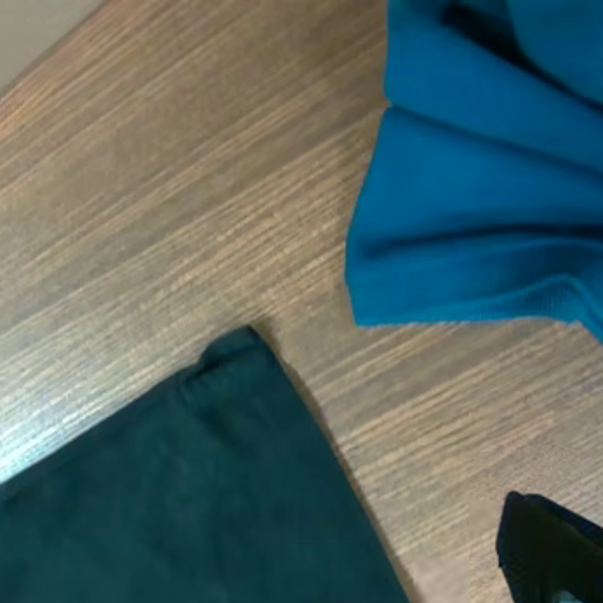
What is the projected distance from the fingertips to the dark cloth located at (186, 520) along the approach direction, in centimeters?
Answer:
12.4
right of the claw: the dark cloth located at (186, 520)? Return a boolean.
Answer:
false
